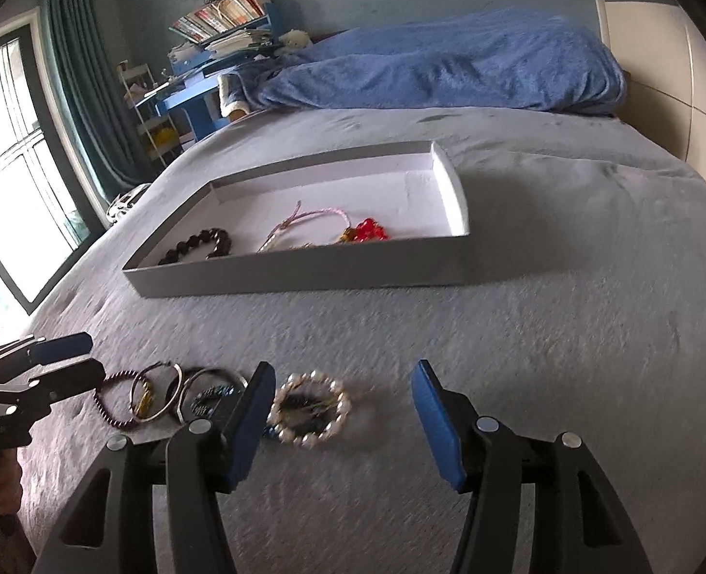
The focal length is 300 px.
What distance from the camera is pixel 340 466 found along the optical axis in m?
0.11

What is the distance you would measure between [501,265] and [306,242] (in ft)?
0.50

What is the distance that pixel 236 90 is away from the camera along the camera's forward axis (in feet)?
2.73

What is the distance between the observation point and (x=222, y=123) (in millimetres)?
1613

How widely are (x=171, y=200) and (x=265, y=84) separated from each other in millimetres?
698

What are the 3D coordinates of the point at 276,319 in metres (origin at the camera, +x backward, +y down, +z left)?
(-0.187, 0.021, 0.049)

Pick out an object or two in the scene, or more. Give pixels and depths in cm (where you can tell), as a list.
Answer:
- window (6, 181)
- shallow grey tray (306, 273): 18.9 cm
- pearl bracelet (311, 409)

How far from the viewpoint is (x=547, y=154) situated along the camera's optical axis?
340 millimetres

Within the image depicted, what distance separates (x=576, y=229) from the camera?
200 millimetres

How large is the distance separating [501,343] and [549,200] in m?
0.19

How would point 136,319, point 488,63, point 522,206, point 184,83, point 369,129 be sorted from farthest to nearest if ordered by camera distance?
point 184,83 > point 488,63 > point 369,129 > point 522,206 > point 136,319

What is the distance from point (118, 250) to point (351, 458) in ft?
1.44

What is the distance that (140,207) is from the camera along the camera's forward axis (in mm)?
464

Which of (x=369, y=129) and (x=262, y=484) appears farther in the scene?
(x=369, y=129)

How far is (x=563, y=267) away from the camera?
17.3 centimetres

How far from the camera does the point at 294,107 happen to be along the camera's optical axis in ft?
2.87

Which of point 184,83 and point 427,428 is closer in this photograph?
point 427,428

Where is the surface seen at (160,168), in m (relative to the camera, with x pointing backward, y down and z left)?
(-1.713, -0.878, 1.384)
